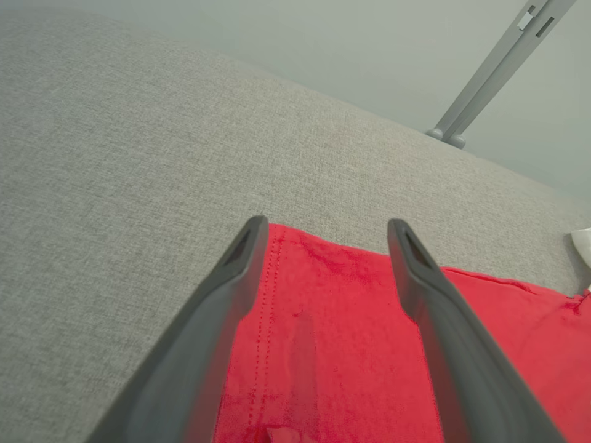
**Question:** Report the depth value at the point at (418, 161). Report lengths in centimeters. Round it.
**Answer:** 28 centimeters

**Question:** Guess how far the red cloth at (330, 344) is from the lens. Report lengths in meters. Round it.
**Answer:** 0.15 meters

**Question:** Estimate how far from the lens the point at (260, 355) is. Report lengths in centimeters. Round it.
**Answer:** 14 centimeters

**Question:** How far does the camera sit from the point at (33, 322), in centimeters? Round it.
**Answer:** 13 centimeters

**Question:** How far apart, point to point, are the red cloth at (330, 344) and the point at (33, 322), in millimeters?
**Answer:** 128 millimeters

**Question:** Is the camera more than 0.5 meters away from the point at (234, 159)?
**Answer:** no

